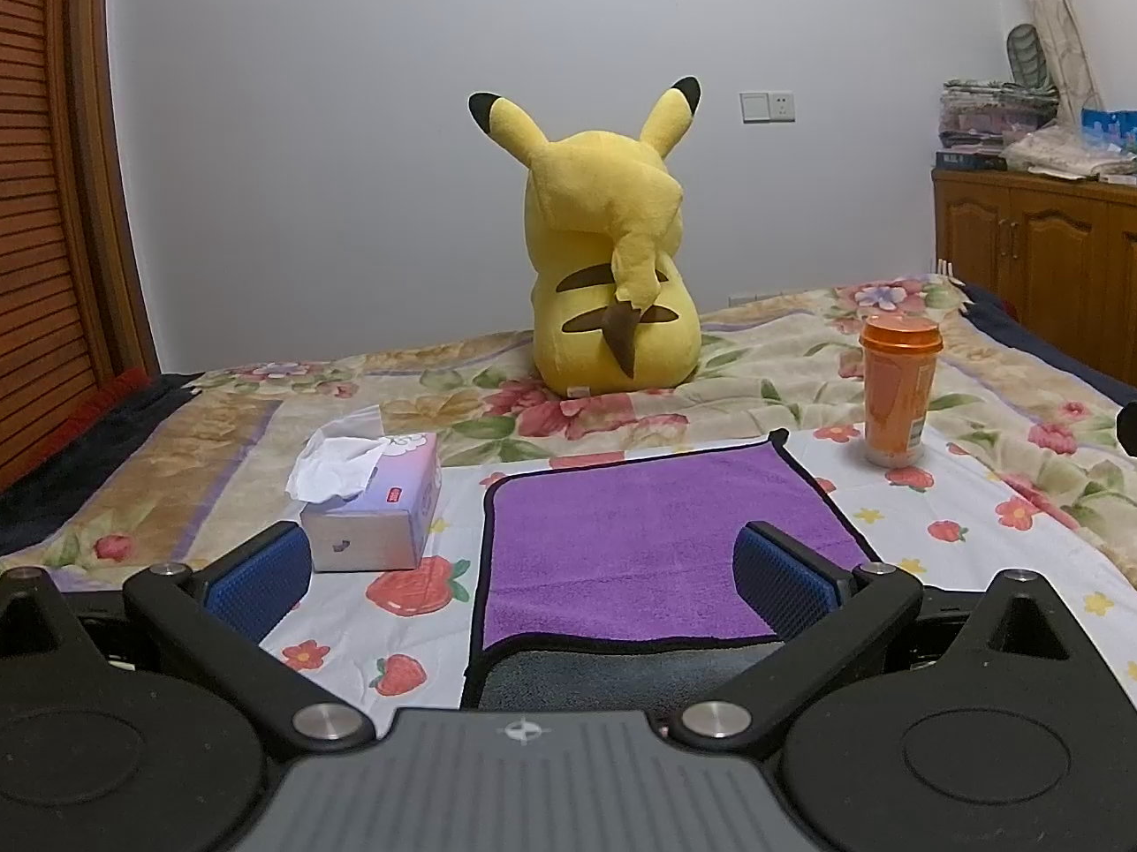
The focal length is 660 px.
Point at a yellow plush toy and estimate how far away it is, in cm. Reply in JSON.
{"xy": [616, 316], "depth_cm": 81.9}
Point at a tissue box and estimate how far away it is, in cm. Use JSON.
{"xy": [375, 527], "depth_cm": 49.0}
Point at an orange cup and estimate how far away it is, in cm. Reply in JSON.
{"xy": [900, 348], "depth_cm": 51.6}
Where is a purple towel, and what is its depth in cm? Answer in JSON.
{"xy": [620, 551], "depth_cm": 49.2}
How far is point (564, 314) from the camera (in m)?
0.875
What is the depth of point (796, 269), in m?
1.889
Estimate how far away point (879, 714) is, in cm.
5.6
